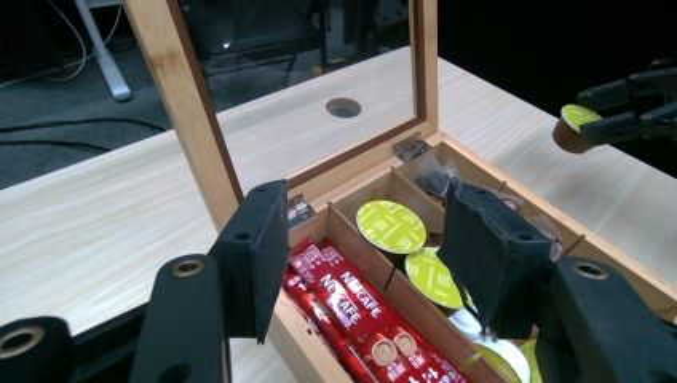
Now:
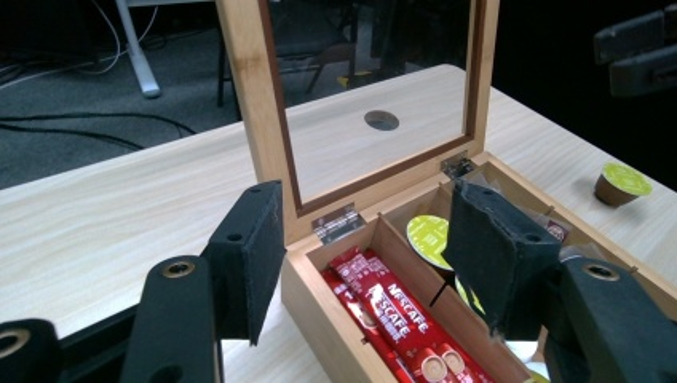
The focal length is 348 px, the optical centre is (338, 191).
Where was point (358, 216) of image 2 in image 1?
[308, 207]
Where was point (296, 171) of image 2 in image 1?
[233, 166]
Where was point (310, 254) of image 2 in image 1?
hidden
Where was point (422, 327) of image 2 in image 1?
[375, 312]
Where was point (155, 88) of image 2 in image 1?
[126, 91]
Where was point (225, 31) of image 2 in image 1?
[135, 28]
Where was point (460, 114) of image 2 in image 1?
[412, 95]
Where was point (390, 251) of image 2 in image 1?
[343, 239]
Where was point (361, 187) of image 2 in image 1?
[309, 177]
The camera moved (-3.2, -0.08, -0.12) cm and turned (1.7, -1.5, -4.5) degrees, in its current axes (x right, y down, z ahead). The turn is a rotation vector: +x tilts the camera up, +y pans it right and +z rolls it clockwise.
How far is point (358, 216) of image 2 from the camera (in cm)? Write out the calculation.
Same point in image 1: (308, 207)
Lens distortion: small
Without the rotation = (308, 207) rotated by (-1.7, 1.5, 4.5) degrees = (316, 215)
Parallax in x = 316 - 358 = -42 px
Pixels from centre = 316 - 338 = -22 px
Depth = (focal length * move right - pixels from centre * move ahead) / parallax = (348 * (-3.2) - (-22) * (-0.12)) / (-42) = (-1113.6 - 2.64) / (-42) = -1116.24 / (-42) = 26.6 cm
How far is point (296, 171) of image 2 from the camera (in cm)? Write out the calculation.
Same point in image 1: (233, 166)
Lens distortion: small
Without the rotation = (233, 166) rotated by (-1.7, 1.5, 4.5) degrees = (245, 169)
Parallax in x = 245 - 296 = -51 px
Pixels from centre = 245 - 338 = -93 px
Depth = (focal length * move right - pixels from centre * move ahead) / parallax = (348 * (-3.2) - (-93) * (-0.12)) / (-51) = (-1113.6 - 11.16) / (-51) = -1124.76 / (-51) = 22.1 cm
